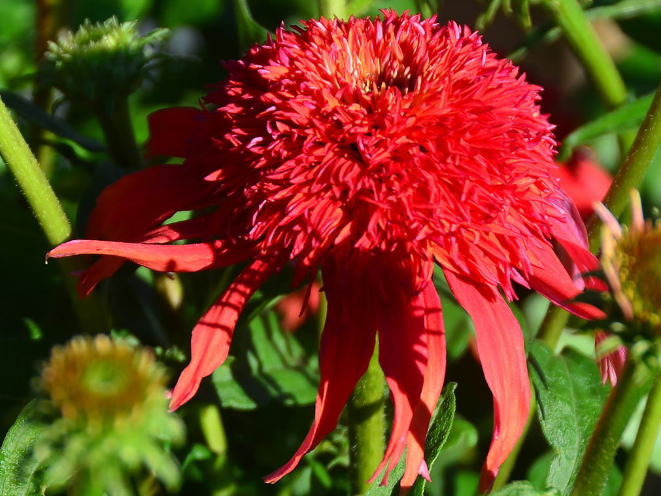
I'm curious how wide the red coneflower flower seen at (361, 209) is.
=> 9 cm
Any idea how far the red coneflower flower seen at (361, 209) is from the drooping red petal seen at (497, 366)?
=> 4 cm
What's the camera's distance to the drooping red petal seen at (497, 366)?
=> 21 cm
